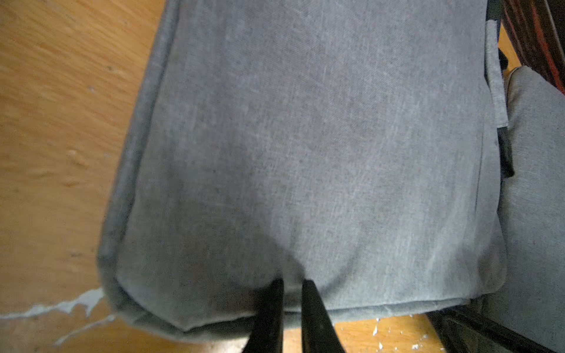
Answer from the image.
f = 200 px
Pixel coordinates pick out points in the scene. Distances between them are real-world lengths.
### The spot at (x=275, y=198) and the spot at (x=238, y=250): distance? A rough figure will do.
3 cm

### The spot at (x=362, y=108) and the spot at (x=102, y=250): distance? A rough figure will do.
13 cm

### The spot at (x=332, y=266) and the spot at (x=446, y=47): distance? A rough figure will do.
16 cm

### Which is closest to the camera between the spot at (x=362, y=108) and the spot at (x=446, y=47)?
the spot at (x=362, y=108)

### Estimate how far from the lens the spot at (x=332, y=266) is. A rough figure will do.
10 cm

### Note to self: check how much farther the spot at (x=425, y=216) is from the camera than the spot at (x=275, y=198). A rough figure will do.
3 cm

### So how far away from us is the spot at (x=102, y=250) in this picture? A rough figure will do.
8 cm

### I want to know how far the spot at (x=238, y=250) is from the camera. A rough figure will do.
9 cm

